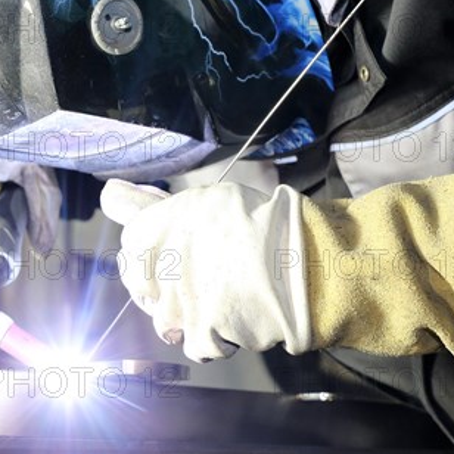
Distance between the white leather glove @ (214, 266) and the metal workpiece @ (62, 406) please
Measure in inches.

My estimate is 6.6 inches.

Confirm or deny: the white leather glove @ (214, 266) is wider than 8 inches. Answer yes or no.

no

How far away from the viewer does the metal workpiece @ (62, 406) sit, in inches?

The camera is 40.0 inches from the metal workpiece @ (62, 406).

